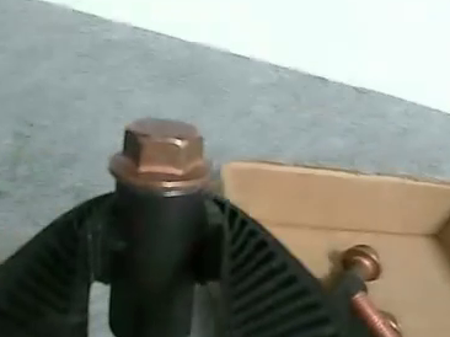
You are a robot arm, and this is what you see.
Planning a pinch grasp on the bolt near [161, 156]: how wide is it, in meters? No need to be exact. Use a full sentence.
Width-wise, the bolt near [161, 156] comes in at 0.02 m.
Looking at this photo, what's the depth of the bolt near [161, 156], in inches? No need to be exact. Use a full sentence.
In this image, the depth of the bolt near [161, 156] is roughly 4 in.
